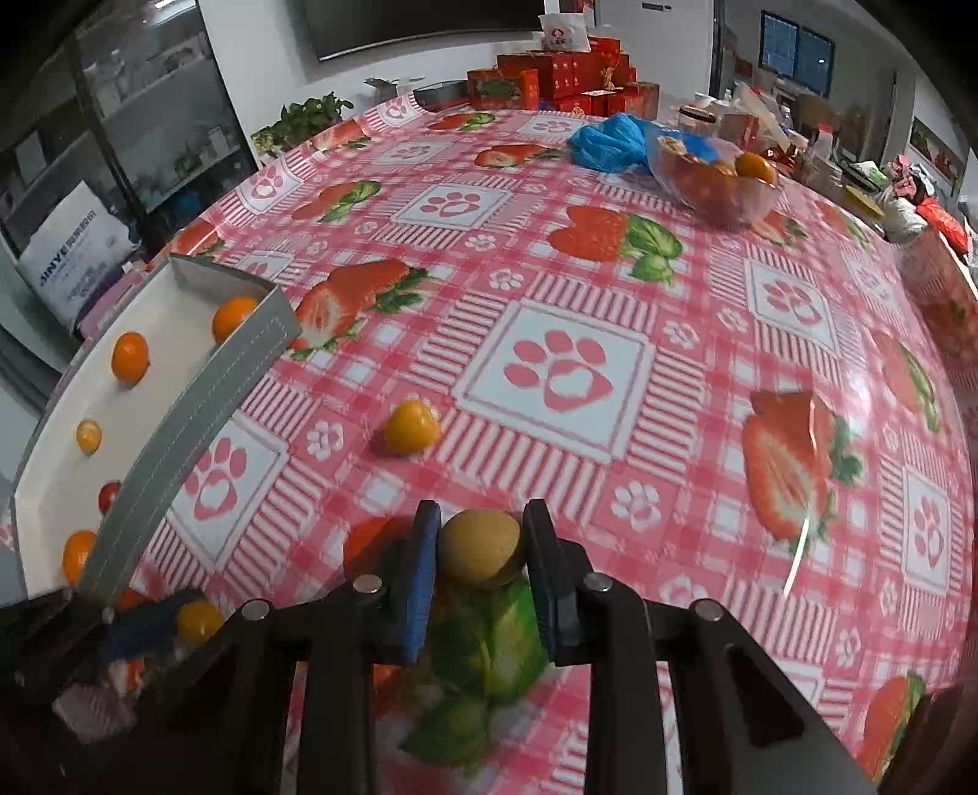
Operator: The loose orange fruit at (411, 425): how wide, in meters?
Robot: 0.023
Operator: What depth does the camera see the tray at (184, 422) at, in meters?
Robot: 0.143
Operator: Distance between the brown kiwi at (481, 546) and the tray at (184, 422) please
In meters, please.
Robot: 0.155
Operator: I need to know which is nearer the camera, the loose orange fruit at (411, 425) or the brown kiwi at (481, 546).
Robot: brown kiwi
